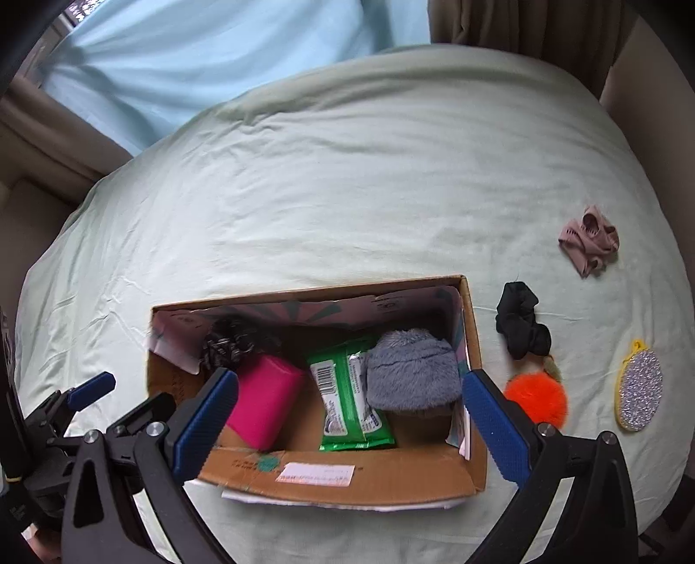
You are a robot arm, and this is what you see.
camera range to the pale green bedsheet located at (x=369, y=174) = 12.2 inches.
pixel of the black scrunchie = (x=524, y=321)
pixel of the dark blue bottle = Dark blue bottle not found.
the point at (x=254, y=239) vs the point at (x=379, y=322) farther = The point at (x=254, y=239).
